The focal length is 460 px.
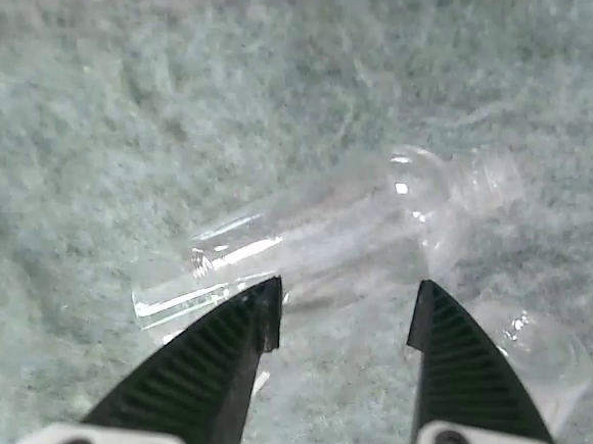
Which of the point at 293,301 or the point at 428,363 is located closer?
the point at 428,363

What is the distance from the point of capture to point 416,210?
0.495 feet

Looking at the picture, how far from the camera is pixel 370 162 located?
143 millimetres

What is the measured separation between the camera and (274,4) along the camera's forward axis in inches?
4.85

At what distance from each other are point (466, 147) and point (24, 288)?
0.509 feet

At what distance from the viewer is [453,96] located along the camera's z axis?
13.4 centimetres

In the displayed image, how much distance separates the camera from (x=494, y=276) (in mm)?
162

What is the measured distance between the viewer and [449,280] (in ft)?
0.53

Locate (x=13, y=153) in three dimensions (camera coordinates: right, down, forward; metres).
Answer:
(-0.085, -0.021, 0.142)

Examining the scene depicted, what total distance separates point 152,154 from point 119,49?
0.100ft

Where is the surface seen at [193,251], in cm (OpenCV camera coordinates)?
(-3.5, 1.0, 15.7)

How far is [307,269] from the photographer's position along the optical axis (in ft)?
0.53

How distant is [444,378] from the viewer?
9.2 centimetres

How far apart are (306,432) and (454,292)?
8.7 centimetres

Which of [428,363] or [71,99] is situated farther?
[71,99]

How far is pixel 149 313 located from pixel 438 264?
10.4cm

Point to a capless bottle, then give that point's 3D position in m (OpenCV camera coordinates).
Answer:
[323, 240], at (0.009, 0.006, 0.156)
